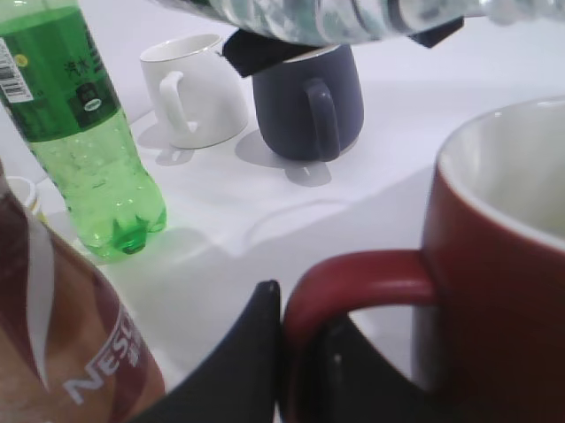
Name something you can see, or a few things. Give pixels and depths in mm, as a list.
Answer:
- bright green soda bottle [83, 132]: 249 mm

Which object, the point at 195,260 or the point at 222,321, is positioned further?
the point at 195,260

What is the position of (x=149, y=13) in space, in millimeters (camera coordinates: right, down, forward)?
(-158, -234, 512)

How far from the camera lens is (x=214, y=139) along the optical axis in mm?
418

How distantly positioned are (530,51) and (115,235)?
0.447 meters

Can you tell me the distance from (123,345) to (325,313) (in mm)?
106

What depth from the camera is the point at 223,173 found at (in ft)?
1.219

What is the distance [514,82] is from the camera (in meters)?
0.404

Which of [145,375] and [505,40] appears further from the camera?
[505,40]

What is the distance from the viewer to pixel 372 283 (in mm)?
81

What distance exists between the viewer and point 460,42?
526mm

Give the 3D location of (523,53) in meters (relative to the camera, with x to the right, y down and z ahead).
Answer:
(0.254, -0.166, 0.457)

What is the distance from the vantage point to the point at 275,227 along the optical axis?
29.4 centimetres

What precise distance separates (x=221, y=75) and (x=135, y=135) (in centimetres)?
13.8

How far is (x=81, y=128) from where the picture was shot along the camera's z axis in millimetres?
247

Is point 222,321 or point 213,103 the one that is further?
point 213,103

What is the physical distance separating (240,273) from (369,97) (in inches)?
10.29

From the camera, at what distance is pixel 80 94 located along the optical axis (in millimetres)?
240
